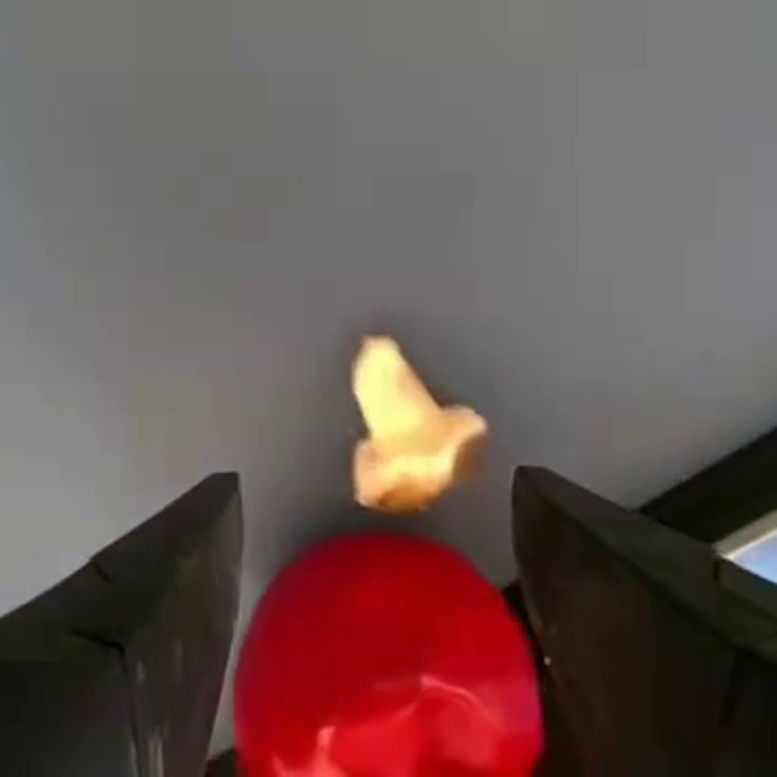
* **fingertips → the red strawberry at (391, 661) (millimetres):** 35
